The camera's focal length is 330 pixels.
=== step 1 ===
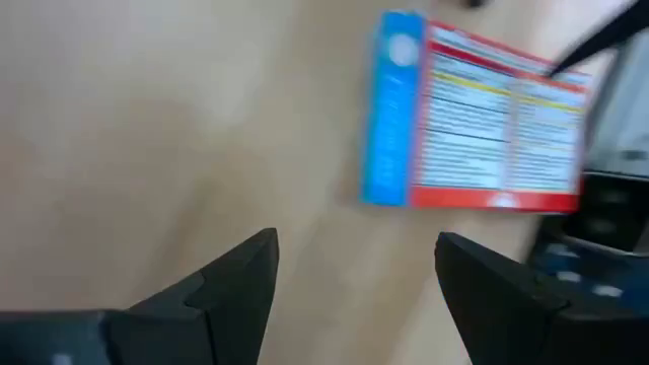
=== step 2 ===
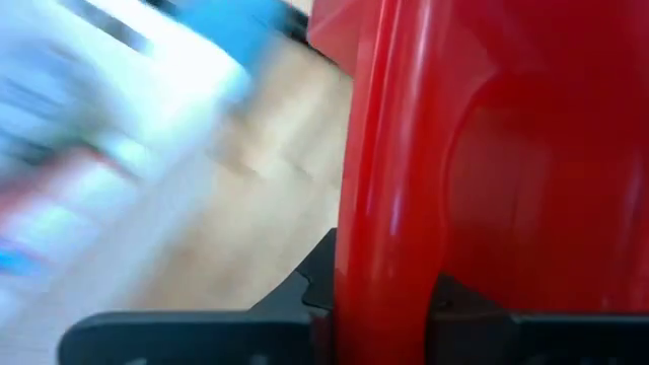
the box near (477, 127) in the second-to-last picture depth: 17.1 cm
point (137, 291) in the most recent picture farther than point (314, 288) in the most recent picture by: 29.6 cm
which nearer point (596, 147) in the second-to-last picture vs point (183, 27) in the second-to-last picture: point (183, 27) in the second-to-last picture
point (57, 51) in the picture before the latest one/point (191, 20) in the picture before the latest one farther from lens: point (191, 20) in the picture before the latest one
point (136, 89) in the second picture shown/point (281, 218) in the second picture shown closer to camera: point (136, 89) in the second picture shown
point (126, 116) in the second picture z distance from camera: 36.8 cm
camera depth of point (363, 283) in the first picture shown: 20.2 cm
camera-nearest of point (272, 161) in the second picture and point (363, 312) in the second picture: point (363, 312) in the second picture
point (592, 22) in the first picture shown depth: 20.3 cm
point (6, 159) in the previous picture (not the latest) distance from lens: 11.6 cm
